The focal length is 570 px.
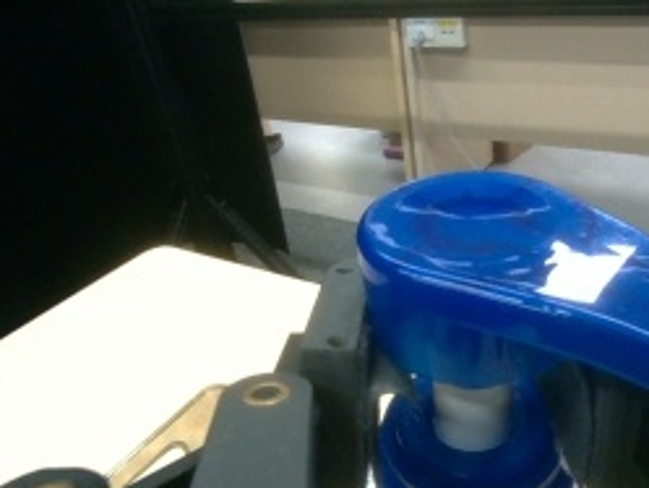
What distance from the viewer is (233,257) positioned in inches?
64.59

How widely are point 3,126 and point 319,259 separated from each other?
2.785 feet

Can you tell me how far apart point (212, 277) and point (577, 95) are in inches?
41.97

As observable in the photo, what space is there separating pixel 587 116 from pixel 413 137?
504mm

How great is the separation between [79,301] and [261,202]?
3.023ft

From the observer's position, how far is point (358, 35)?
5.223ft

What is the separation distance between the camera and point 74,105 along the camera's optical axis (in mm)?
1369

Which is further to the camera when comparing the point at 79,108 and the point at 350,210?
the point at 350,210

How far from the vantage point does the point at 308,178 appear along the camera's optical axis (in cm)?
228.6

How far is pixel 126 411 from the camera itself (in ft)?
1.52

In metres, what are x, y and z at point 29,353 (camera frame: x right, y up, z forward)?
(-0.267, -0.101, 0.559)

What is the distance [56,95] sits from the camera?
133.8cm

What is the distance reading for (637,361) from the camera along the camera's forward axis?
0.185 feet

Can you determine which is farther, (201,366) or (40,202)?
(40,202)

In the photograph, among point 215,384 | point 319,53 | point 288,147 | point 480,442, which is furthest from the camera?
point 288,147

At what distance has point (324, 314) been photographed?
8.2cm

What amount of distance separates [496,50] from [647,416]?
56.70 inches

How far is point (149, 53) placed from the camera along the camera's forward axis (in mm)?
1382

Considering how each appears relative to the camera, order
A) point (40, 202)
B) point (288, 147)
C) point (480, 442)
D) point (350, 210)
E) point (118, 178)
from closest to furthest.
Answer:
1. point (480, 442)
2. point (40, 202)
3. point (118, 178)
4. point (350, 210)
5. point (288, 147)

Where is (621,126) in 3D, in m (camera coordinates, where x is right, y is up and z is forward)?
(0.704, 0.280, 1.266)

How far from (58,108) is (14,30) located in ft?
0.55

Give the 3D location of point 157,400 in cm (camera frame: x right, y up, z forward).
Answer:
(-13.0, -12.4, 46.8)

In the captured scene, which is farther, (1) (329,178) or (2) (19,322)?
(1) (329,178)
